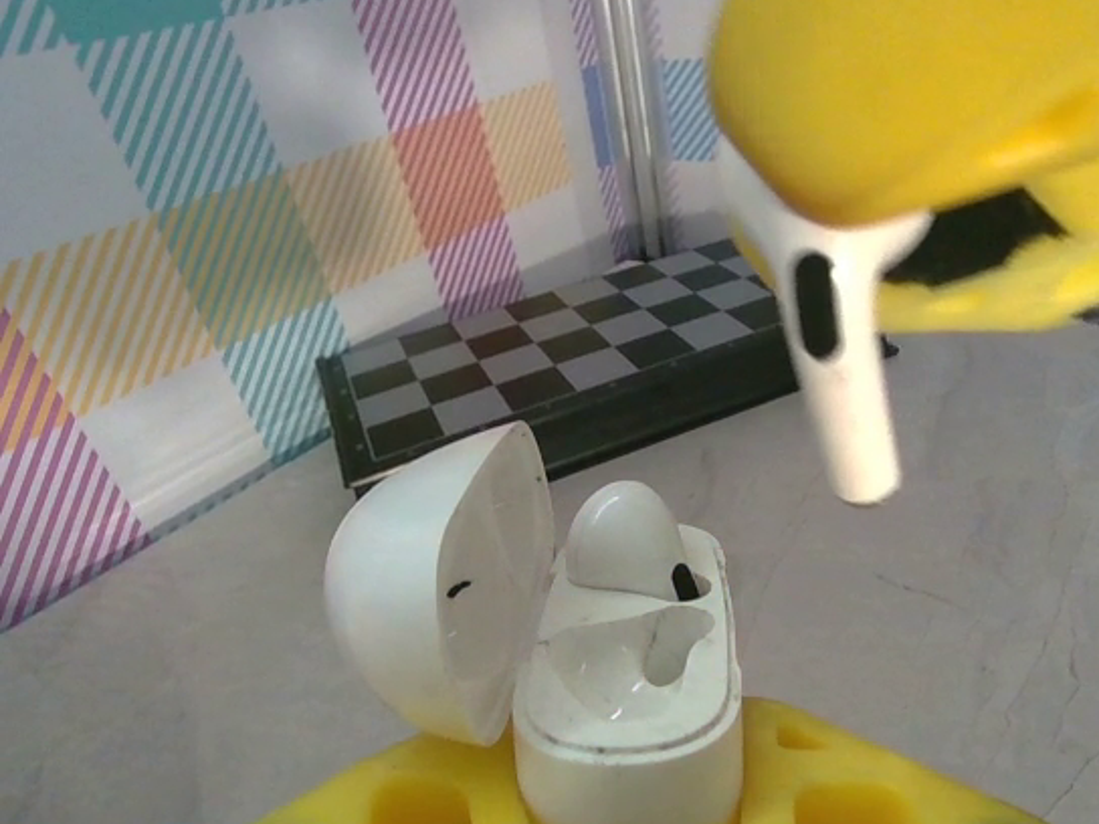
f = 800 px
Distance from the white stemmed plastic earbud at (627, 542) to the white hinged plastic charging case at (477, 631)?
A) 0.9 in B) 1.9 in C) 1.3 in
A
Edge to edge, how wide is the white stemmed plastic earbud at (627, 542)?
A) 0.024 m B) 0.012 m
B
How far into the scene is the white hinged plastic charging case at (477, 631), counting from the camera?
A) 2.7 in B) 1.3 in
A
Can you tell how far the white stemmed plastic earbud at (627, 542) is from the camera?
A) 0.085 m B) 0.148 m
A
